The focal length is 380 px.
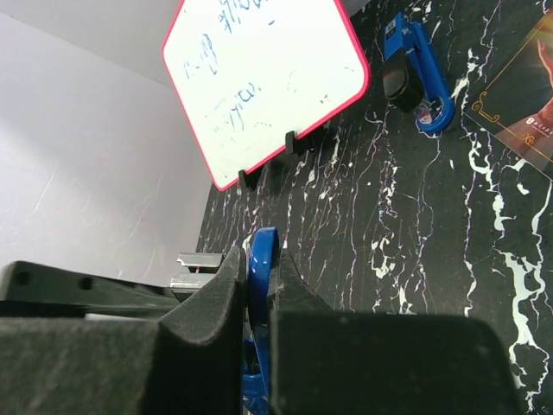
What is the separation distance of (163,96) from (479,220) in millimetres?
798

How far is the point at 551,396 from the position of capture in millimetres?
219

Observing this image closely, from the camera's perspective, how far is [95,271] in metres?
0.780

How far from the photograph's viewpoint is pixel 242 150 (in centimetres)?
60.6

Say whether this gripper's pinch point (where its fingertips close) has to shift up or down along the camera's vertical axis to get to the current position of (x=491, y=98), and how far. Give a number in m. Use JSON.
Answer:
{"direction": "up", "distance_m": 0.109}

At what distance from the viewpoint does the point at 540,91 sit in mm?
269

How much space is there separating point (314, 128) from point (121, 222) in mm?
540

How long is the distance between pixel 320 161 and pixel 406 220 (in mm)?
188

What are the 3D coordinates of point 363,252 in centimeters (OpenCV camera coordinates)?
(9.1, 4.7, 39.3)

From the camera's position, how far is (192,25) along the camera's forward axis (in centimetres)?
60.3

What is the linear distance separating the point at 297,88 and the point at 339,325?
458mm

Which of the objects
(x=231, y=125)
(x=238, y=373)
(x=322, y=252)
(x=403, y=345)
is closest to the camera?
(x=403, y=345)

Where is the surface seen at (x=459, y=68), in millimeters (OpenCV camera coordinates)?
(174, -132, 354)

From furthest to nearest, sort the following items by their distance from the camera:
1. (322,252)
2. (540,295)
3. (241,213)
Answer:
(241,213) > (322,252) > (540,295)

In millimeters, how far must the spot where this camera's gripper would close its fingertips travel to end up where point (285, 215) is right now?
404

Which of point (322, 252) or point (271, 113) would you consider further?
point (271, 113)

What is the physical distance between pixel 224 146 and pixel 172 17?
268mm

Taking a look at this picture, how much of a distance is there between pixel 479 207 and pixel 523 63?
0.382 feet

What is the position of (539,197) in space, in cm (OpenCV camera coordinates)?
(18.5, -0.7, 25.8)

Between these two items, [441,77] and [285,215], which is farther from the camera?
[285,215]

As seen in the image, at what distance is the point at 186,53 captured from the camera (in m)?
0.649

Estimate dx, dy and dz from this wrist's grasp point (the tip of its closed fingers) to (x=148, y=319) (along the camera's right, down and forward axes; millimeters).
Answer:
(-67, 45, 64)

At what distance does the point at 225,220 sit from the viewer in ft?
2.475

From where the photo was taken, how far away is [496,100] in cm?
29.9

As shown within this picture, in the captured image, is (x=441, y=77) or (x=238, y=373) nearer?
(x=238, y=373)

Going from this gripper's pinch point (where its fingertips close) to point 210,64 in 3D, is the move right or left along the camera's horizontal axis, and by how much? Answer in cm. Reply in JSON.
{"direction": "left", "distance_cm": 9.9}

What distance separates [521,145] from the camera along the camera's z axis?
267 mm
